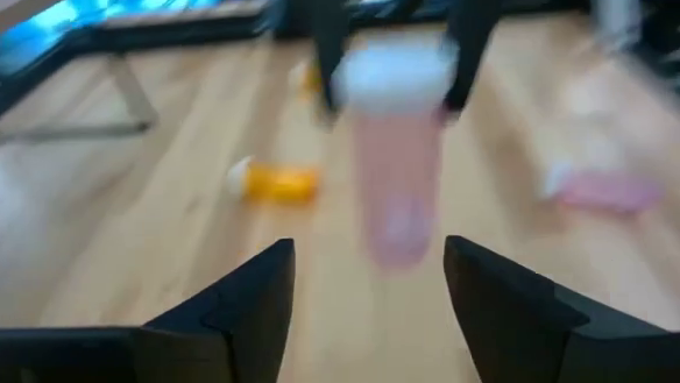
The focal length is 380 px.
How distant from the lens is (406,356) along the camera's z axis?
0.671 ft

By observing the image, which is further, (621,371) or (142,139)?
(142,139)

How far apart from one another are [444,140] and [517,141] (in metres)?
0.062

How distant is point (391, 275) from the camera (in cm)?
24.2

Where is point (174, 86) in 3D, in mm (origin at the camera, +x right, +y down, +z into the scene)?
(-207, -131, 463)

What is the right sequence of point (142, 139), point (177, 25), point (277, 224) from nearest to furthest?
point (277, 224), point (142, 139), point (177, 25)

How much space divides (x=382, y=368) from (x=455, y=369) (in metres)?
0.038

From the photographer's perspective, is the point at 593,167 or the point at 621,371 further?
the point at 593,167

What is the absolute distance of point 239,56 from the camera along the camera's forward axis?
51.2cm

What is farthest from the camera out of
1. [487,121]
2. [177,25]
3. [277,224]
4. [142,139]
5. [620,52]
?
[177,25]

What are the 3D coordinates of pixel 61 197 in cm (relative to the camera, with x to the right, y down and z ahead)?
(-24.8, 0.5, 32.8)

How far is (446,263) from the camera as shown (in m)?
0.108

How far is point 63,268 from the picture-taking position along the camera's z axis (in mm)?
269

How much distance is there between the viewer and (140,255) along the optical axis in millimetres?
272

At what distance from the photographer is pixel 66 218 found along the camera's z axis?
1.008ft

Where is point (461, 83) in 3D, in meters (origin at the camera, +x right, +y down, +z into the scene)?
(0.028, -0.025, 0.086)

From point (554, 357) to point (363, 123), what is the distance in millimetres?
57

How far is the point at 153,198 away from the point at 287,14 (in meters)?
0.333

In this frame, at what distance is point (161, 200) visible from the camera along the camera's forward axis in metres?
0.314

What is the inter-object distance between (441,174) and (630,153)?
5.99 inches

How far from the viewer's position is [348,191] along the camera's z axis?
0.300 meters

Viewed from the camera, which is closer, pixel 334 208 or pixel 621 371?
pixel 621 371

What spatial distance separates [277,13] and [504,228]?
17.49 inches
